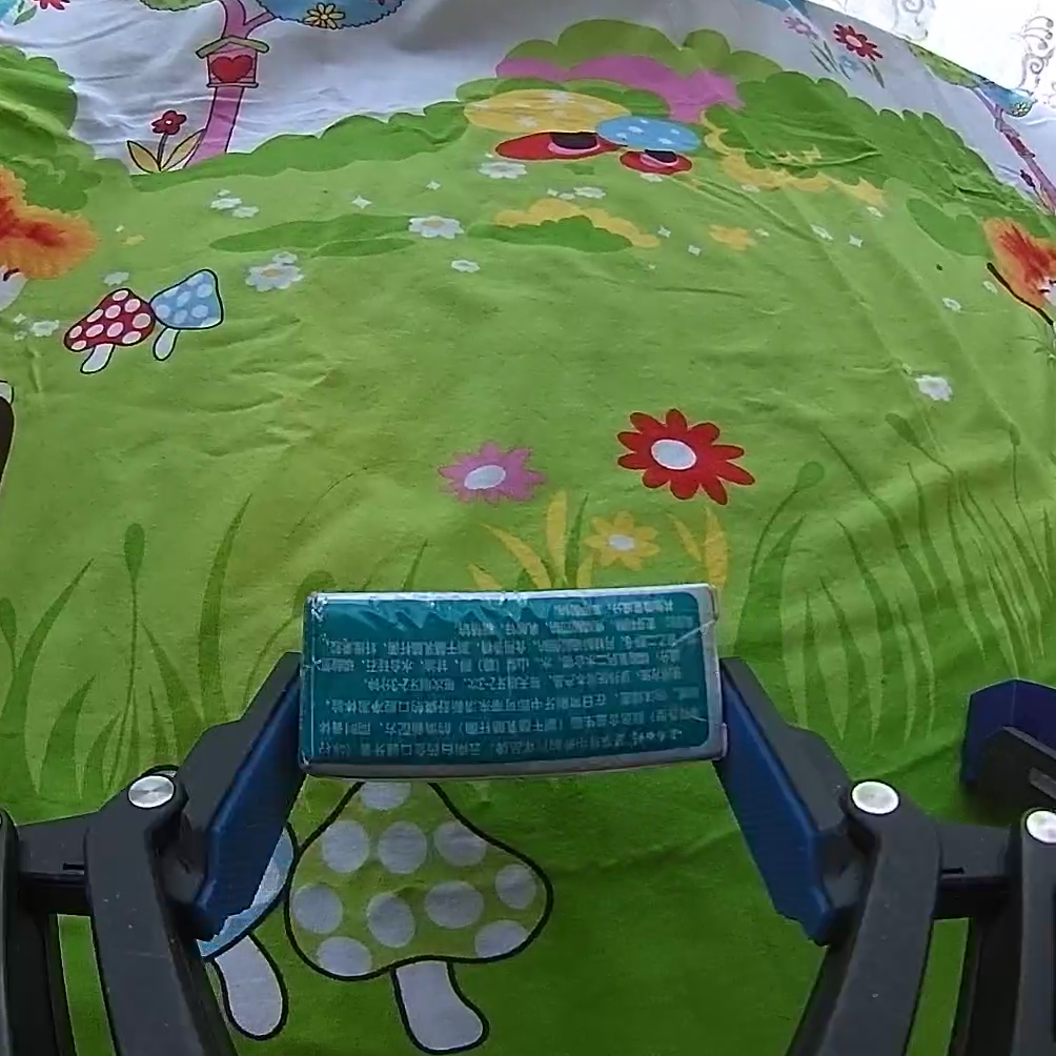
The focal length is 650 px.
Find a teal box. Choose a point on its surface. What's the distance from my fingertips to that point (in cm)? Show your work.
Where the fingertips would meet: pixel (509, 659), depth ≈ 13.1 cm
Teal box: pixel (548, 682), depth ≈ 9.8 cm
Forward = object depth - fingertip depth = 9.8 - 13.1 = -3.3 cm
Right of the fingertips ≈ 0.6 cm
Down from the fingertips ≈ -0.5 cm
Straight-line distance = sqrt(forward^2 + right^2 + down^2) = sqrt((-3.3)^2 + 0.6^2 + (-0.5)^2) = 3.4 cm
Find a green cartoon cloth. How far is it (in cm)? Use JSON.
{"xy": [244, 278], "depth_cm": 21.2}
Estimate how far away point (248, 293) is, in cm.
20.8
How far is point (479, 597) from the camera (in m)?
0.10
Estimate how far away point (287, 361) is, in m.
0.19
